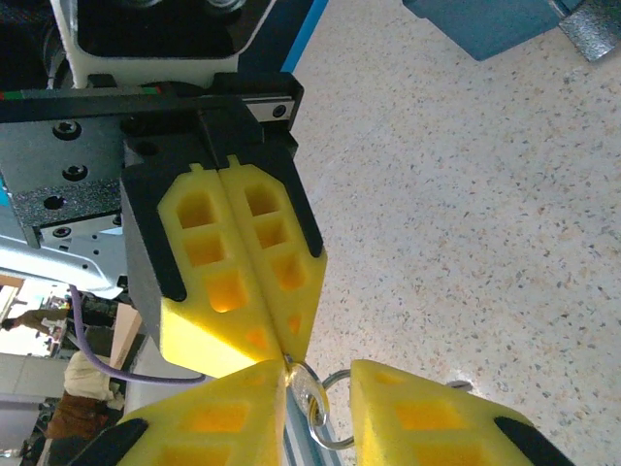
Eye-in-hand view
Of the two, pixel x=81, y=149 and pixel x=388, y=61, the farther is pixel x=388, y=61.
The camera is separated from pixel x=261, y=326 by 100mm.
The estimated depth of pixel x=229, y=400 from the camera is 71mm.
